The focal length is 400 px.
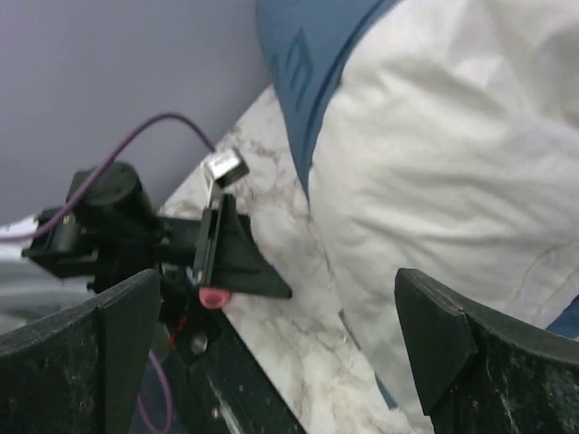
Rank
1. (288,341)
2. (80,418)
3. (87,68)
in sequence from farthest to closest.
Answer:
(87,68), (288,341), (80,418)

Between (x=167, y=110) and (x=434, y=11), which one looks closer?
(x=434, y=11)

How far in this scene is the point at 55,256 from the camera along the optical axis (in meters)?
0.423

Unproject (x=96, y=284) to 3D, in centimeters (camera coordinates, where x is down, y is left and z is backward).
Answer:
(8.2, 23.6, -48.2)

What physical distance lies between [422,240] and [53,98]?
652 millimetres

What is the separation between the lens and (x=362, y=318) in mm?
294

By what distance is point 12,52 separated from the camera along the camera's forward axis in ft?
1.934

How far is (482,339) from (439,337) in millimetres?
23

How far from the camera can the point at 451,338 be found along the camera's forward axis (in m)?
0.097

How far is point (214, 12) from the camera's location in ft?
2.330

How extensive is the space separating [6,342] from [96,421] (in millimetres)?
32

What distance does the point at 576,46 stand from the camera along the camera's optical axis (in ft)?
0.564

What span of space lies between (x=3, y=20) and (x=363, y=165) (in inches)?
23.99

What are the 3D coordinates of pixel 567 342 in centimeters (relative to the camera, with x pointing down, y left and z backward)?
(2.6, -5.7, -7.8)

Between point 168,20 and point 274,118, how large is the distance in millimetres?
242

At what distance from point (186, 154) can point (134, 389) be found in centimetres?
72.9

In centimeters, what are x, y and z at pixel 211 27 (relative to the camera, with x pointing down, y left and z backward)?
(-34.2, 14.0, -71.9)

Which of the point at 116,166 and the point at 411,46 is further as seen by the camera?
the point at 116,166

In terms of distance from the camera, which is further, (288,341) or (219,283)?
(288,341)

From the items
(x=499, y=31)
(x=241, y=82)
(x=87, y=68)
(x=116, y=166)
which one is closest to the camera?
(x=499, y=31)

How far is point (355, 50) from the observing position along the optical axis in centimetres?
24.2

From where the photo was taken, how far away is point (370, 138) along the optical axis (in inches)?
9.28

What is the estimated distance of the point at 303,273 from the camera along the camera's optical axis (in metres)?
0.521
